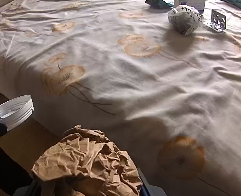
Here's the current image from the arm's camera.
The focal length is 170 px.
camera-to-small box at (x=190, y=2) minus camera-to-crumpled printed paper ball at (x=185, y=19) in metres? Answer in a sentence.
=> From the viewpoint, the small box at (x=190, y=2) is farther than the crumpled printed paper ball at (x=185, y=19) by approximately 0.082 m.
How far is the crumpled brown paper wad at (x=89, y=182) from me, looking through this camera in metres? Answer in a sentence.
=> In camera coordinates, the crumpled brown paper wad at (x=89, y=182) has a depth of 0.079 m.
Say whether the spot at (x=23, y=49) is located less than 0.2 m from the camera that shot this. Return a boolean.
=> False
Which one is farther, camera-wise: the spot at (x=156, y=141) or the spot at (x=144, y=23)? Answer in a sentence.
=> Between the spot at (x=156, y=141) and the spot at (x=144, y=23), the object deeper in the scene is the spot at (x=144, y=23).
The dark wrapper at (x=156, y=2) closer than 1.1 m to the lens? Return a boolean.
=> True
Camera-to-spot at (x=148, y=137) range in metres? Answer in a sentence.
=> The z-distance from the camera to the spot at (x=148, y=137) is 0.224 m.
